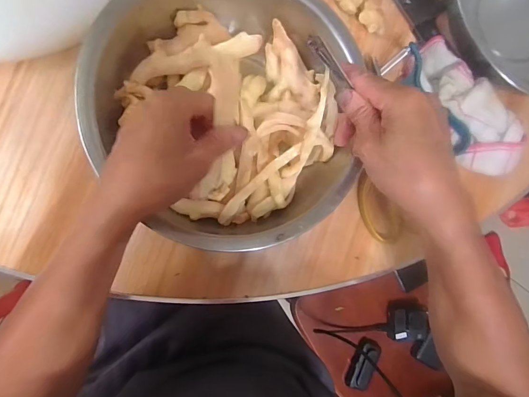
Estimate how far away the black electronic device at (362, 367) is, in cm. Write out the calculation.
Endpoints: (372, 339), (354, 389)
Real span ≈ 11.4 cm
Span in pixels = √((372 − 354)² + (389 − 339)²) = 53 px
Focal length ≈ 360 px
Distance from the camera = focal length × real span ÷ span in pixels = 360 × 11.4 ÷ 53 = 77.4 cm
